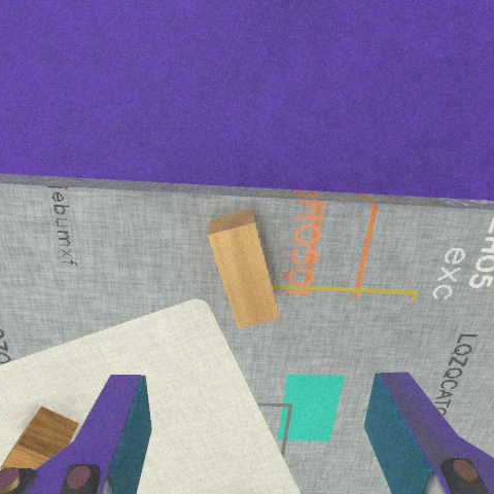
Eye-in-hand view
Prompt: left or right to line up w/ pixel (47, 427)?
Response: Left

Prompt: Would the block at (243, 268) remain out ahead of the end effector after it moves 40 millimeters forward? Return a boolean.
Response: True

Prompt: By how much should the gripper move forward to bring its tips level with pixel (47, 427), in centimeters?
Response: 10.5 centimeters

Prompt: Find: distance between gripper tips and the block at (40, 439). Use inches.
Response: 8.8 inches

